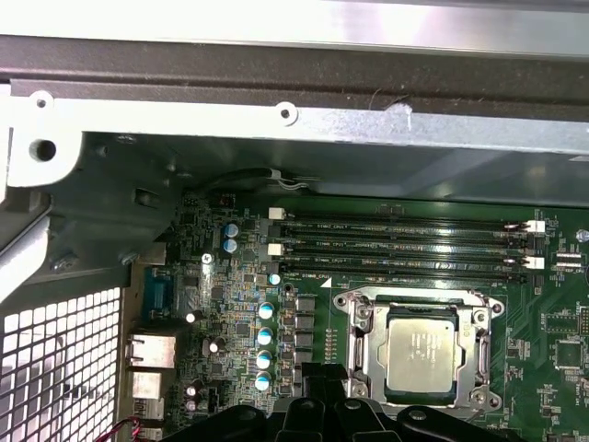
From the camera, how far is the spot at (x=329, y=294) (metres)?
~0.219 m.
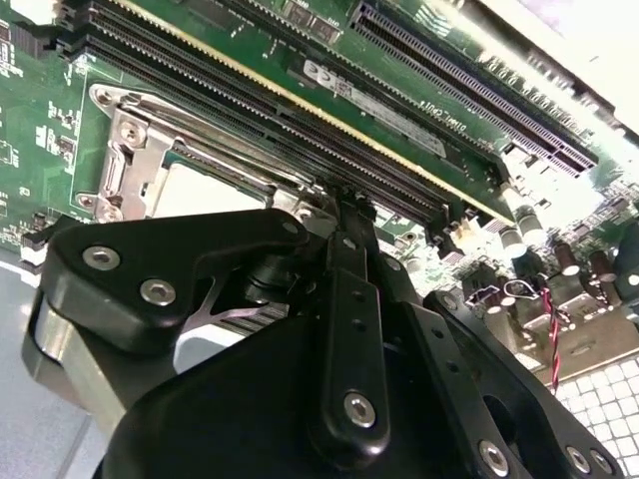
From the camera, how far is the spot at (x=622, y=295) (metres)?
~0.160 m.
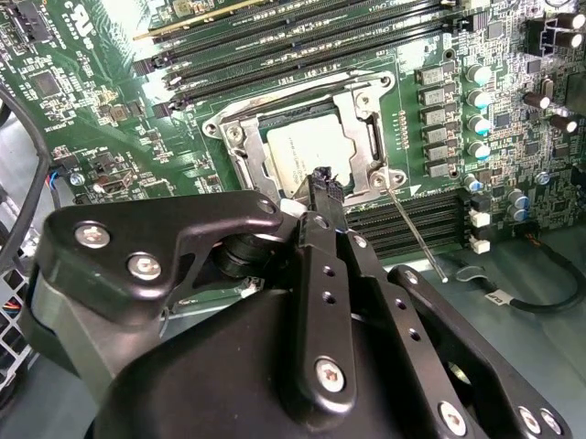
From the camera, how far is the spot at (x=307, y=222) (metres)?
~0.119 m.
